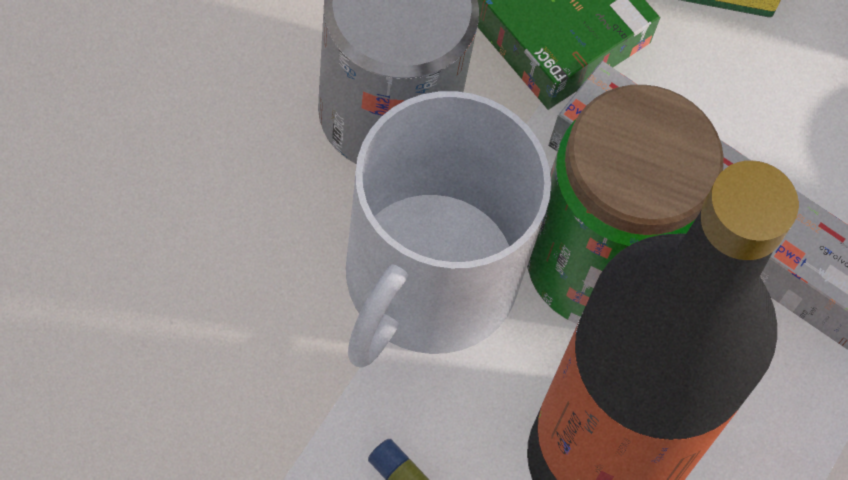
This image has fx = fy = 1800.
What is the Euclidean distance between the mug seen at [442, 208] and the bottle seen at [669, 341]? 26.9 cm.
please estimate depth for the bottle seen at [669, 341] 67.8 cm.
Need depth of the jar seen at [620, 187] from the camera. 80.0 cm.
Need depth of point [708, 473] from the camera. 88.7 cm.
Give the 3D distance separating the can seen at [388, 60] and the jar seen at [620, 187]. 12.7 cm.
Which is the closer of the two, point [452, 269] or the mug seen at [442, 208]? Point [452, 269].
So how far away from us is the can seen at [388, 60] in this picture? 83.9 cm.
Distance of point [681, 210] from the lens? 79.7 cm.
